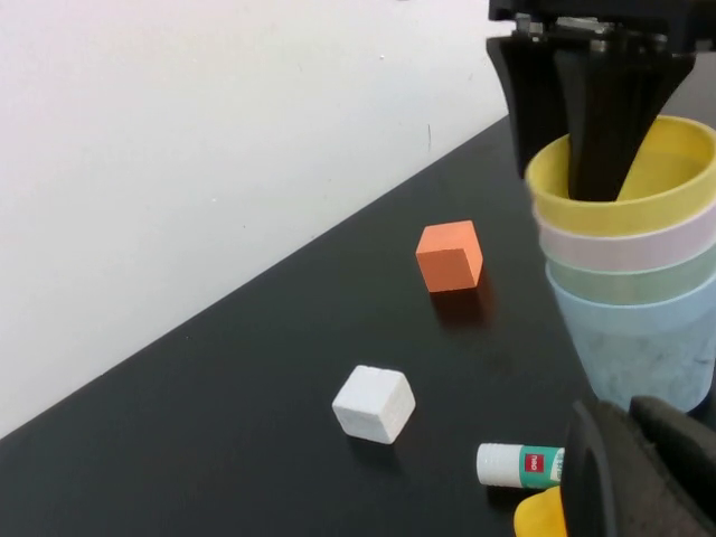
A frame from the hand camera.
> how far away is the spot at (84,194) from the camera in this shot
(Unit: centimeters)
Roughly 52.7cm.
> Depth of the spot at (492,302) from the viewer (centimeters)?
The spot at (492,302) sits about 47.1cm away.
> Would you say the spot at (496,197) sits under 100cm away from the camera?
yes
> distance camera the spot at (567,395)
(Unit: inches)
Roughly 14.9in.
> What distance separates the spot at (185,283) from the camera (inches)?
It's about 23.4in away.
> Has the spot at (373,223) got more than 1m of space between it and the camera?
no
